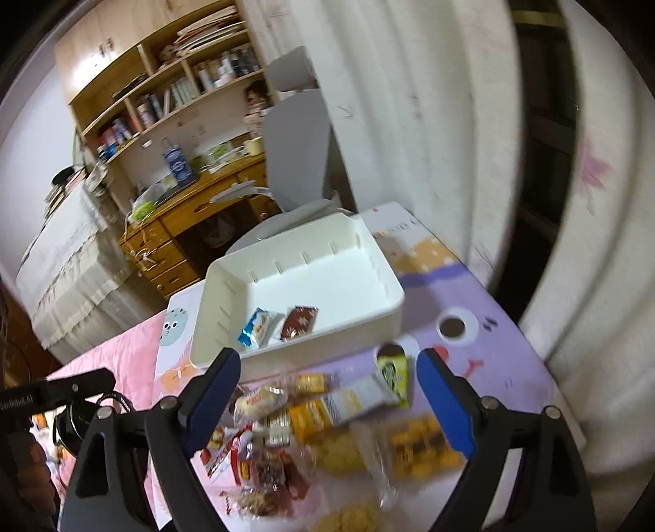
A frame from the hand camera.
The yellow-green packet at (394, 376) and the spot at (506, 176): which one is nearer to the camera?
It looks like the spot at (506, 176) is nearer.

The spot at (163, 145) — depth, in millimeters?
I'd estimate 1143mm.

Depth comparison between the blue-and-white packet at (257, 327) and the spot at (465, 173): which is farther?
The blue-and-white packet at (257, 327).

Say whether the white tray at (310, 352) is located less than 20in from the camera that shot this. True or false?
True

